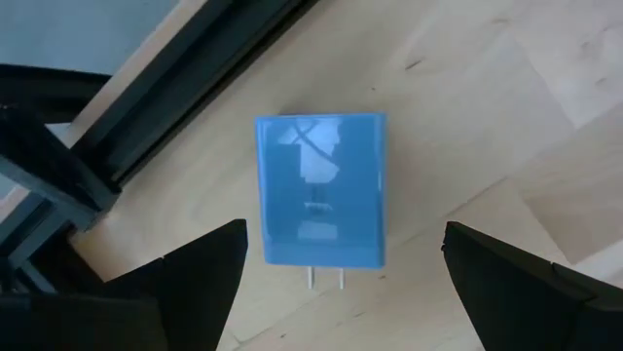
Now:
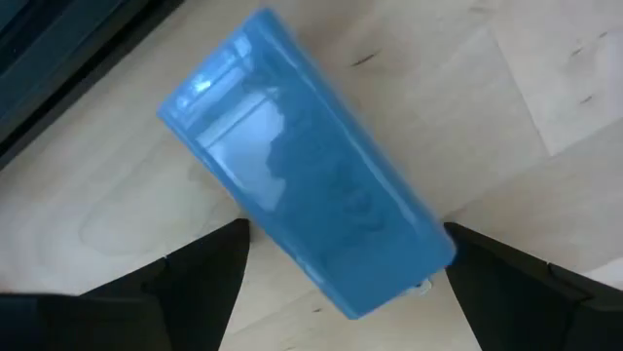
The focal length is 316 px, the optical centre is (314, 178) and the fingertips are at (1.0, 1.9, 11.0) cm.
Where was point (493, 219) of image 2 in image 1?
[529, 189]
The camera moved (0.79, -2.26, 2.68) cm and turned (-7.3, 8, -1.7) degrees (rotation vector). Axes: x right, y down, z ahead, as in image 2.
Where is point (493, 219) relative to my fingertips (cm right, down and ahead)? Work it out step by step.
Same point in image 1: (529, 189)
Lens distortion: small
Corrected for the turn = (529, 189) rotated by (7.3, -8, 1.7) degrees = (470, 155)
Parallax in y = 155 - 219 = -64 px
Pixels from centre = 155 - 178 = -23 px
Depth = (focal length * move down - pixels from centre * move ahead) / parallax = (316 * (-2.26) - (-23) * 2.68) / (-64) = (-714.16 - (-61.64)) / (-64) = -652.52 / (-64) = 10.2 cm
Right of the camera = (x - centre x) * depth / focal length = (493 - 314) * 10.2 / 316 = 5.8 cm
Down from the camera = (y - centre y) * depth / focal length = (219 - 178) * 10.2 / 316 = 1.3 cm
Offset = (right, down, depth) - fingertips = (5.8, 1.3, 10.2) - (1.0, 1.9, 11.0) = (4.8, -0.6, -0.8) cm
Is that point where the fingertips would close? maybe
